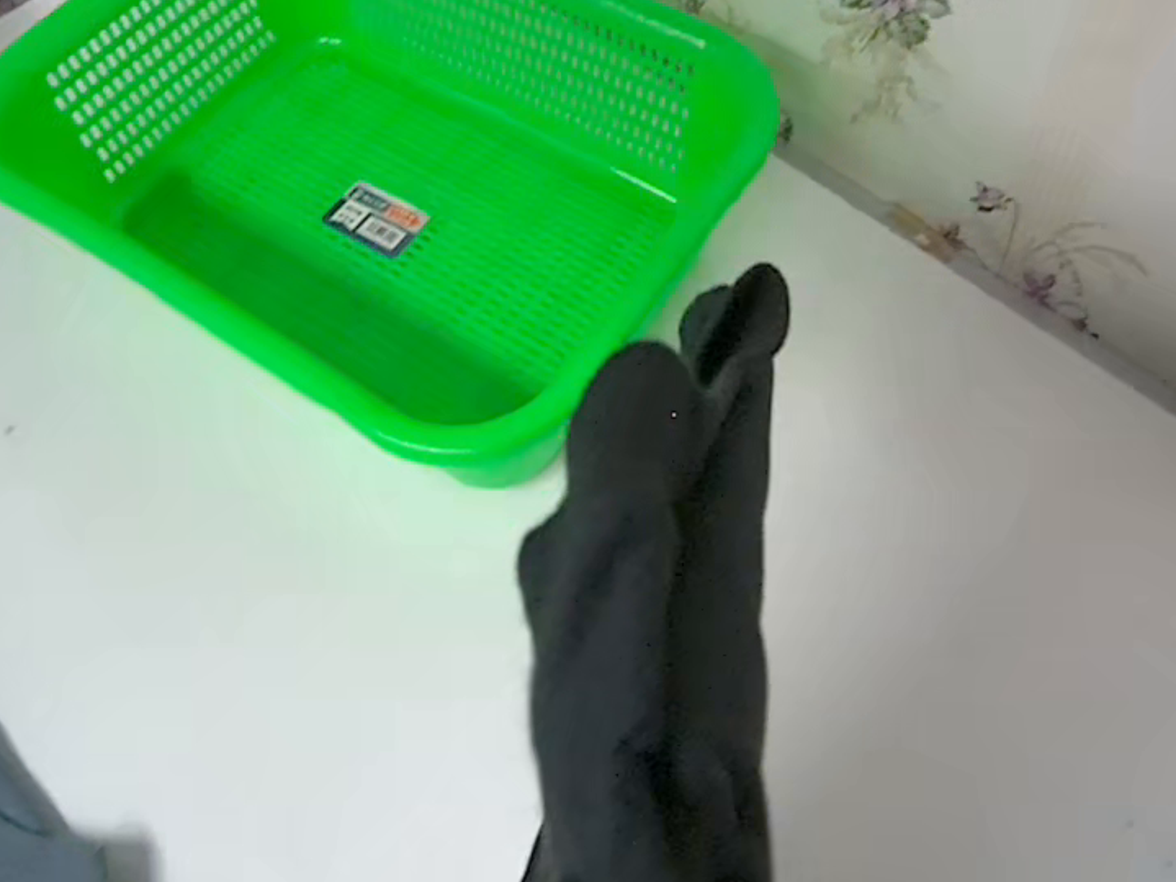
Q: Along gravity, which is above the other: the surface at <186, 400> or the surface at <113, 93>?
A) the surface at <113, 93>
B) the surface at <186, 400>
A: A
